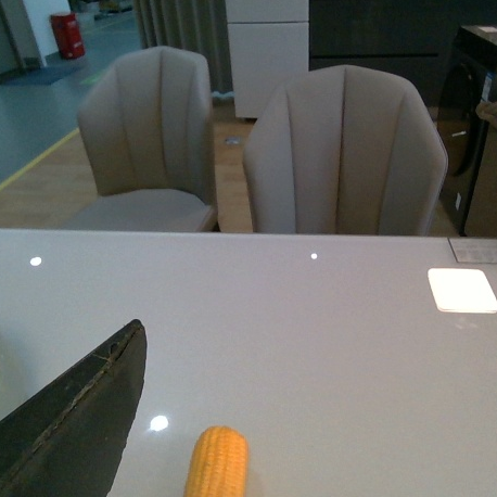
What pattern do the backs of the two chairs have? They have seams running up and down that divide them into padded panels.
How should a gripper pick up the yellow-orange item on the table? Close gently around its sides, with just enough force to keep it from slipping or rolling.
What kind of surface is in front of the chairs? It is a smooth, glossy, pale tabletop that reflects the lights.
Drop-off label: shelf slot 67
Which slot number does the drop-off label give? Slot 67
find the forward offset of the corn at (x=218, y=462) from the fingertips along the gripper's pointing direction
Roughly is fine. About 0.15 m
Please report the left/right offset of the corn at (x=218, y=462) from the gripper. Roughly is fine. 0.07 m to the left
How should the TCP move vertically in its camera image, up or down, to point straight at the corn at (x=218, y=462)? Down
